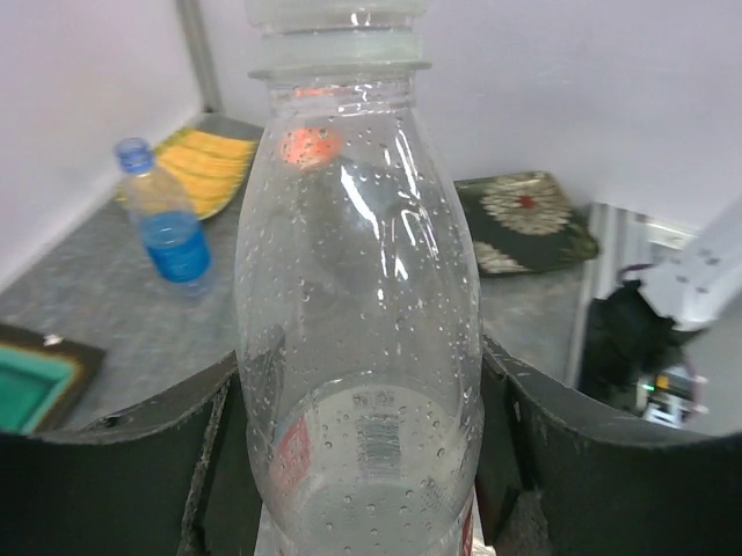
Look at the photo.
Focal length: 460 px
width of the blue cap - 3 cm
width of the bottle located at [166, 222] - 6 cm
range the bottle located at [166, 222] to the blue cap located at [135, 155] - 8 cm
